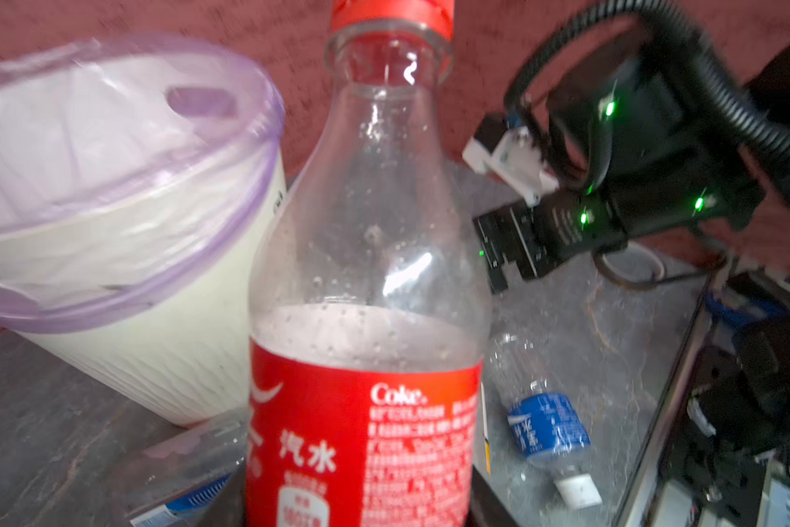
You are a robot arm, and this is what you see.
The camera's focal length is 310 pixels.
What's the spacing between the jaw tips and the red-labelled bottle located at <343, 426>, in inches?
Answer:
1.9
